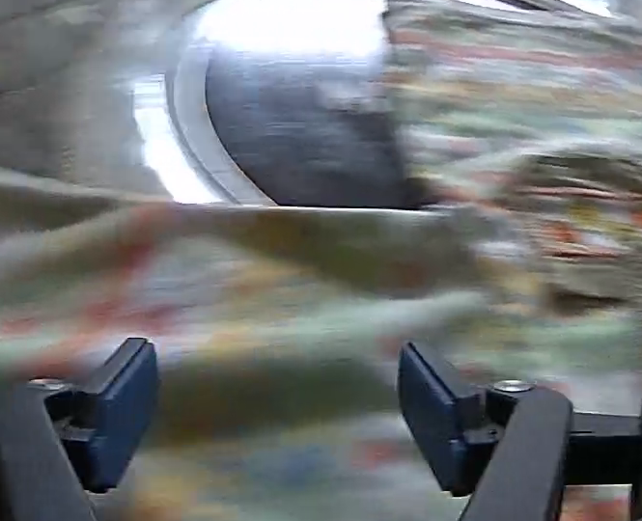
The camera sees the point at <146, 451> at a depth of 16.5 cm.
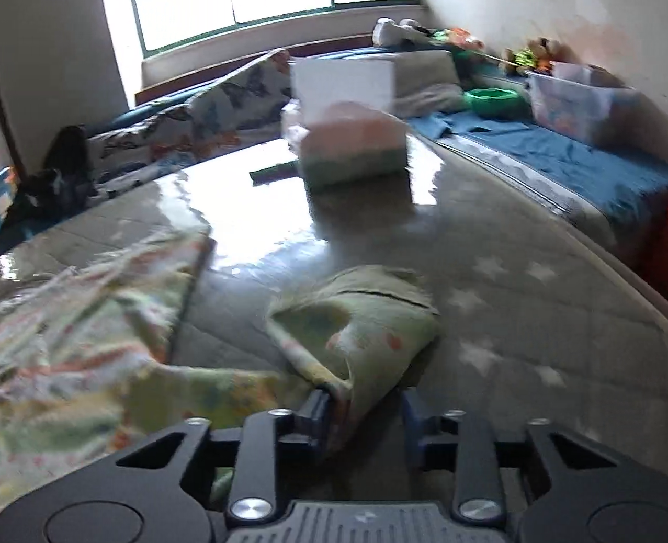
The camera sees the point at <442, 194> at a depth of 35.3 cm.
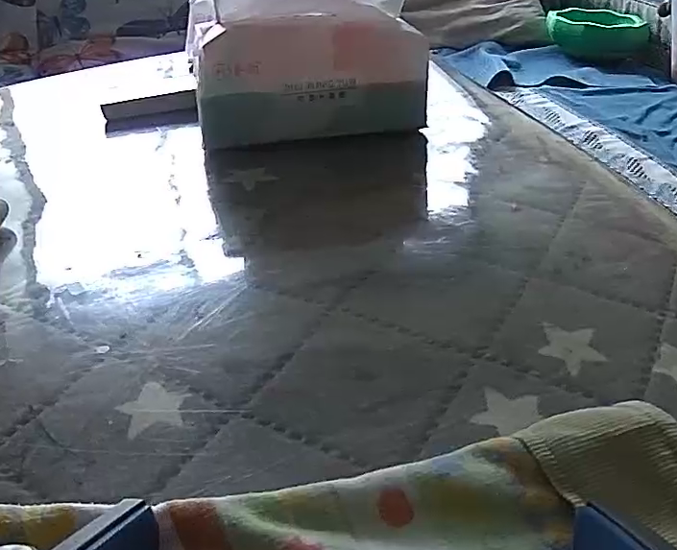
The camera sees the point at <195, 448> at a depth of 18.5 cm.
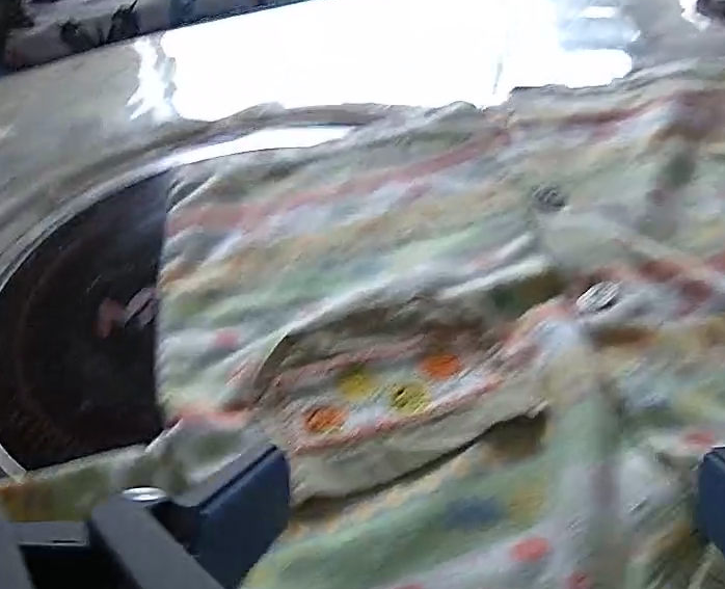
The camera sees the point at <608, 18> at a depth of 50.4 cm.
